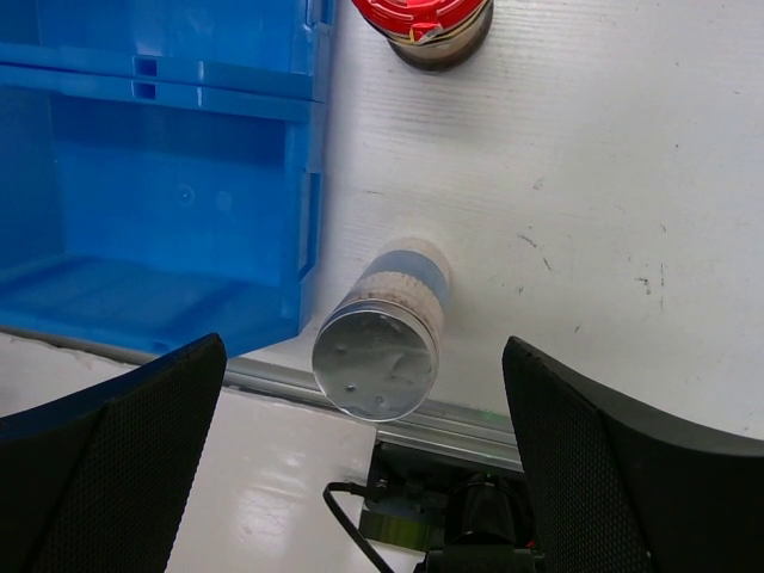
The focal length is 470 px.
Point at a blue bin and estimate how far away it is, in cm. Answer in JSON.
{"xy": [160, 203], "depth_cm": 36.4}
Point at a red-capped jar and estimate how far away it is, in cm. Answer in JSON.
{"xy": [433, 35], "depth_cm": 17.8}
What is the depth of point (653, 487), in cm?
6.6
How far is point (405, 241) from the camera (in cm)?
33.2
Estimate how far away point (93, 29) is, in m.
0.33
